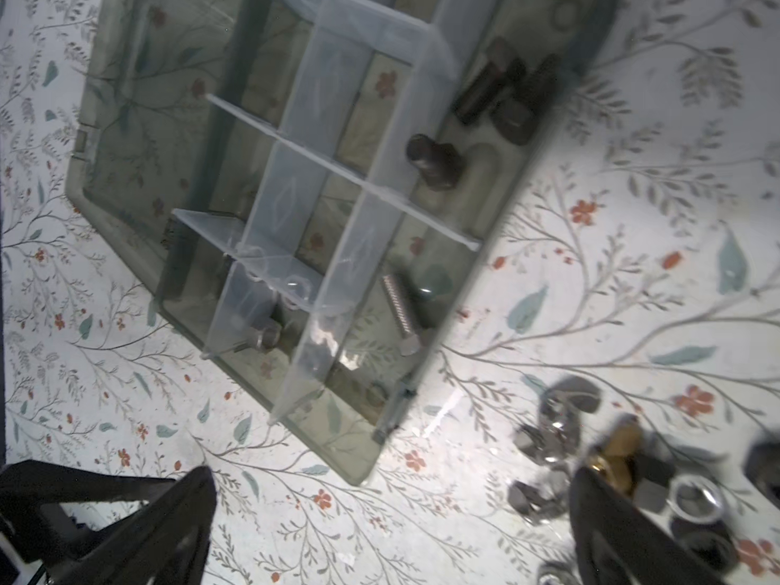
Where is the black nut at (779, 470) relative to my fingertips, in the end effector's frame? 17.8 centimeters to the right, 5.7 centimeters down, 4.5 centimeters forward
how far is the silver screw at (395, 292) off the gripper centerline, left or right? 0.4 centimeters to the right
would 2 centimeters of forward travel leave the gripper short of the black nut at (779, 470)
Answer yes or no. yes
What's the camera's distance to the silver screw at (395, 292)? approximately 22.5 centimeters
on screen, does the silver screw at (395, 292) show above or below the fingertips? above
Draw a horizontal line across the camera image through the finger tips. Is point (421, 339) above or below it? above
